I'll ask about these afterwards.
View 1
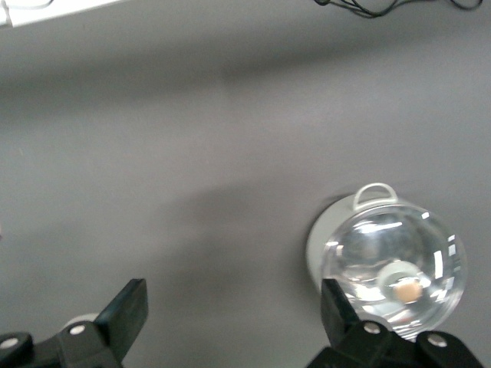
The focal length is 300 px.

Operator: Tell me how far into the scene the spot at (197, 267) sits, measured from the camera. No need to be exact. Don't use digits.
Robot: sixty-four centimetres
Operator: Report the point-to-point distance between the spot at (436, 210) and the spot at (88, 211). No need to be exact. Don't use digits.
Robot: seventy-three centimetres
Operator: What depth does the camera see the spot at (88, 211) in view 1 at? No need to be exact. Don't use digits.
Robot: sixty-three centimetres
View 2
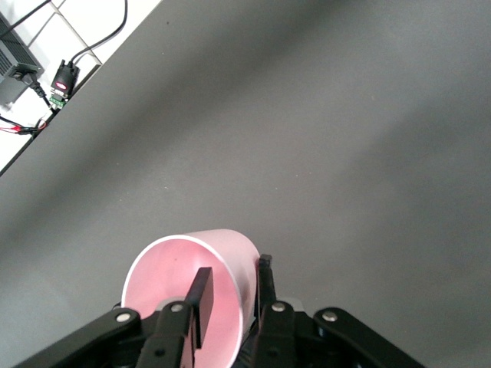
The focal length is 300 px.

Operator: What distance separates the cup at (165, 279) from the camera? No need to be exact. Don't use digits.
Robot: twenty centimetres
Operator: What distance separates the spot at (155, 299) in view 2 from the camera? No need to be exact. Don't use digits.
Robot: twenty centimetres
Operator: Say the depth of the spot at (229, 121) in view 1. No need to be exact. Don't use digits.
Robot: sixty centimetres
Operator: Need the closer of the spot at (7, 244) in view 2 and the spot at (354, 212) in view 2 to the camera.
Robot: the spot at (354, 212) in view 2
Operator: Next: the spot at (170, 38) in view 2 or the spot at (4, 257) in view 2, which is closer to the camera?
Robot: the spot at (170, 38) in view 2
